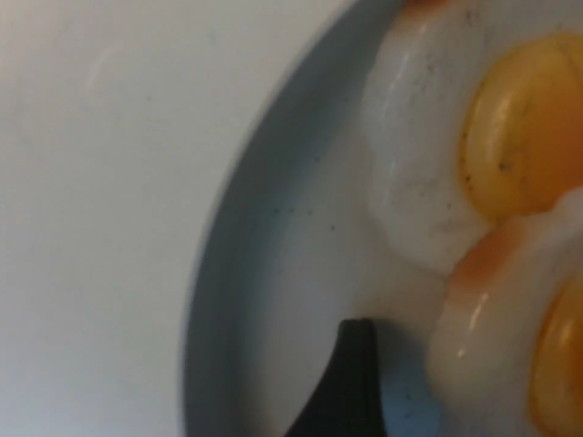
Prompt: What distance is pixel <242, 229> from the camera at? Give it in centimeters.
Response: 11.7 centimeters

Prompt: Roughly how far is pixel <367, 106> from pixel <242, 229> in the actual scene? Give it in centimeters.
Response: 3.6 centimeters

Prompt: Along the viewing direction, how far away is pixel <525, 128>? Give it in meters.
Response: 0.107 meters

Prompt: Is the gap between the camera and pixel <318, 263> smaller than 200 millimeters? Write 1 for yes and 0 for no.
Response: 1

